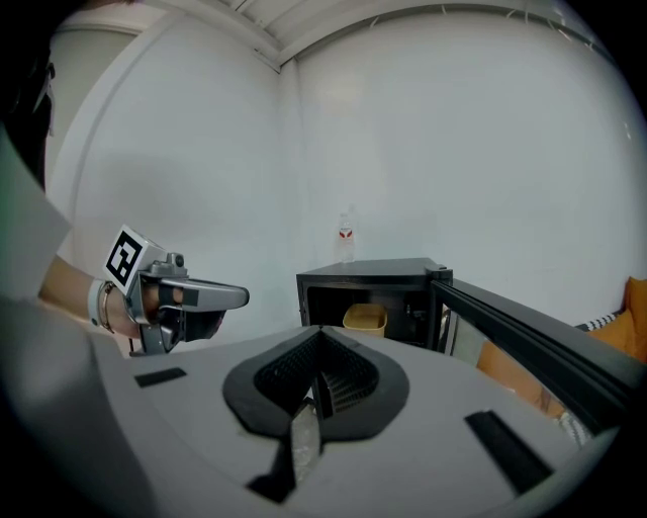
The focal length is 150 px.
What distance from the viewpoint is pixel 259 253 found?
71.9 cm

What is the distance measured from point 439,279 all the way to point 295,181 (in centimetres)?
84.0

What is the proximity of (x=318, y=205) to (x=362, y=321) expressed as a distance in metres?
0.600

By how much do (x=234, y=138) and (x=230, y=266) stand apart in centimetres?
63.1

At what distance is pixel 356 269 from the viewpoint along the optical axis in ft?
1.459

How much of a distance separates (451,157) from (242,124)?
3.320ft

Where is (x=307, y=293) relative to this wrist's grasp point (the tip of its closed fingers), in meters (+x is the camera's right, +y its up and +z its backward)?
(-0.040, -0.059, -0.327)

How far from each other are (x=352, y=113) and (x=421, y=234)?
0.713 m

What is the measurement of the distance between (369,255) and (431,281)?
17.55 inches

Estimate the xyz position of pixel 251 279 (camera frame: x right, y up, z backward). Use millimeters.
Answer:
(-339, -114, -669)

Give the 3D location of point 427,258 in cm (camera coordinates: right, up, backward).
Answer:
(40.5, -1.2, -53.3)

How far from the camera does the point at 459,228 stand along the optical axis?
47.6cm

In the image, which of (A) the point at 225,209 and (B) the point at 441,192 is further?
(A) the point at 225,209

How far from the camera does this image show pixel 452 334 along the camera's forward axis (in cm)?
19.1

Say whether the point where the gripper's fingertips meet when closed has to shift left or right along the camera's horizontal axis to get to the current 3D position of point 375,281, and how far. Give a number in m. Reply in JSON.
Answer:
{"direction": "right", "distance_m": 0.124}

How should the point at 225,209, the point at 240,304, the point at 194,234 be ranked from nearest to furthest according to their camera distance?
1. the point at 240,304
2. the point at 194,234
3. the point at 225,209

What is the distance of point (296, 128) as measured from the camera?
785 millimetres

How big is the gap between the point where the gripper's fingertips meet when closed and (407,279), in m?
0.262

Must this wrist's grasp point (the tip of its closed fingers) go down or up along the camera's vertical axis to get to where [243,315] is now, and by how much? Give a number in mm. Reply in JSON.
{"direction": "down", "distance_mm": 217}

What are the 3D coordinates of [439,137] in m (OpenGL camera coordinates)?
(0.488, 0.500, -0.454)

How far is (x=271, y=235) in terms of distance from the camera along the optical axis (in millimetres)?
787

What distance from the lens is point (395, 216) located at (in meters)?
0.605

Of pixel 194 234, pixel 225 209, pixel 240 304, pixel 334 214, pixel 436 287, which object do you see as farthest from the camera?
pixel 334 214

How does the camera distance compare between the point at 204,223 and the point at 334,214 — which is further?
the point at 334,214

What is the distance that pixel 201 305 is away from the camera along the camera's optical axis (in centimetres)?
14.1

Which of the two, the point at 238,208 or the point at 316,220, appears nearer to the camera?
the point at 238,208

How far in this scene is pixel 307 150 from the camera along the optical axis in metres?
0.789
